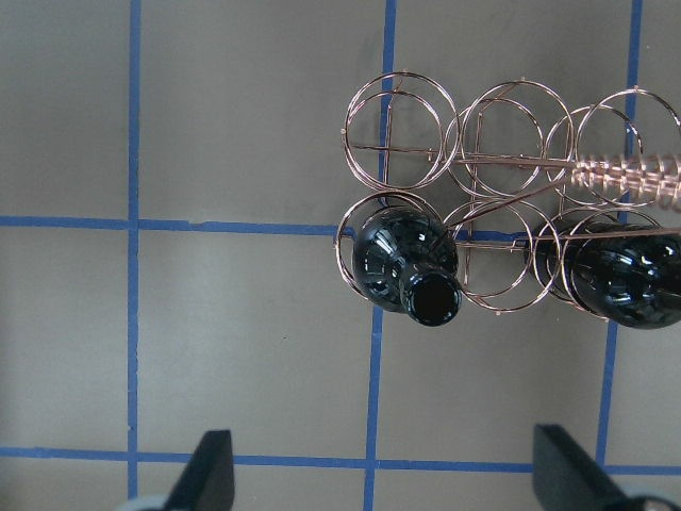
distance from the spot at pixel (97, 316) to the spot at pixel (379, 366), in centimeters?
Approx. 28.7 cm
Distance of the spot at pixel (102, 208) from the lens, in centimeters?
Approx. 48.5 cm
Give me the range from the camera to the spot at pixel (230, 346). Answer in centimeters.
Approx. 49.8 cm
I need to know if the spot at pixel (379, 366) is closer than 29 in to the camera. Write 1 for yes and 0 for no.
1
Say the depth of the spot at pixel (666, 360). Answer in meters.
Approx. 0.502 m
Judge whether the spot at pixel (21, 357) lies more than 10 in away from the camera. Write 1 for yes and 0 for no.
1
